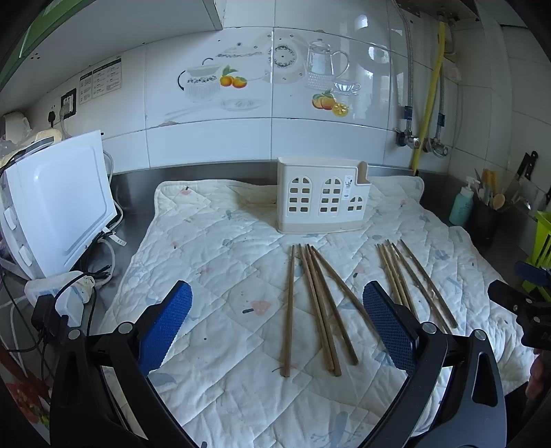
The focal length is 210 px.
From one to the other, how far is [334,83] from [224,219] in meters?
0.433

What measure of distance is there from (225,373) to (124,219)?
1.689 ft

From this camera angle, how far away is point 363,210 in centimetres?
43.5

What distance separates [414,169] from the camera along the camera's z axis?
0.557 metres

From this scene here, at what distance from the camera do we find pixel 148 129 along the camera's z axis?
43.5cm

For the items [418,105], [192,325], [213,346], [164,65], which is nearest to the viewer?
[213,346]

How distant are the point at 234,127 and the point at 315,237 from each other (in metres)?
0.322

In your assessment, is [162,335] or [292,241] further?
[292,241]

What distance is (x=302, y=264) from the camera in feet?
1.128

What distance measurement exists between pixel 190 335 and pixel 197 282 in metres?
0.094

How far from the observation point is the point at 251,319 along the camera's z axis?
9.70 inches

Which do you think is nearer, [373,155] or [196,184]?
[196,184]

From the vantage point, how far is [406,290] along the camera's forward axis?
0.276m

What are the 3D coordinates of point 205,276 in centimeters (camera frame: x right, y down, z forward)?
(-11.2, 8.4, 30.9)

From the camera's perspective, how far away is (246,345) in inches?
8.38

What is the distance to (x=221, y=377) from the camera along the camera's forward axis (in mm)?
173

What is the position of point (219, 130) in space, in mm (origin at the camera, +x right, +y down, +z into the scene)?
(-142, -225, 471)
